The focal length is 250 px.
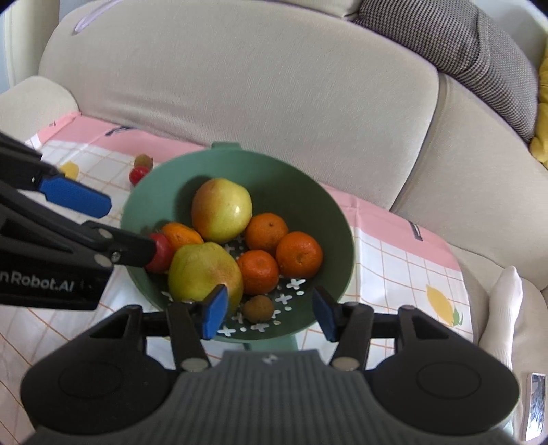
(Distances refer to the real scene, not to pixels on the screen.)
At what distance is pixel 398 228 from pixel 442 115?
0.748 ft

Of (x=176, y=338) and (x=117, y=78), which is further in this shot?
(x=117, y=78)

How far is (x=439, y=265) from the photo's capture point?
13.76 inches

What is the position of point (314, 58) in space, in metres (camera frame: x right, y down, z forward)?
(0.068, -0.277, 0.340)

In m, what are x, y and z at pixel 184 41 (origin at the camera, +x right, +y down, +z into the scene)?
(-0.154, -0.333, 0.341)

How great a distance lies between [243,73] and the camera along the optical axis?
36.1cm

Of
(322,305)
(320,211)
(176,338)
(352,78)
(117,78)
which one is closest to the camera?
(176,338)

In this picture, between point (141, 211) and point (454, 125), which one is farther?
point (454, 125)

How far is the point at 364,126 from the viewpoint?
37.8 cm

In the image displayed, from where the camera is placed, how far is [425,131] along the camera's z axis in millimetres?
367

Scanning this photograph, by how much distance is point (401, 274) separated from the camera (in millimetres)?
315

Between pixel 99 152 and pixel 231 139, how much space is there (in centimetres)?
22.7

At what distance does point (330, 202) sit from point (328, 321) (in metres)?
0.17

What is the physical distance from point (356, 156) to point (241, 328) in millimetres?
331

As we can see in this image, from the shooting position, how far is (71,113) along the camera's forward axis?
0.41 metres

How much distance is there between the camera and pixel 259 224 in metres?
0.26

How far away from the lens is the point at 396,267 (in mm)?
321

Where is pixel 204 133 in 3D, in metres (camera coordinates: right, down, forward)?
(-0.118, -0.171, 0.419)

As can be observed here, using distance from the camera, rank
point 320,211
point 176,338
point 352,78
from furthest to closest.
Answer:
point 352,78, point 320,211, point 176,338

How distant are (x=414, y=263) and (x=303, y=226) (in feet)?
0.65

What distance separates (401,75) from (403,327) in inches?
17.07

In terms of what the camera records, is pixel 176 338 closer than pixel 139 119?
Yes

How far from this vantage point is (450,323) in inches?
10.71
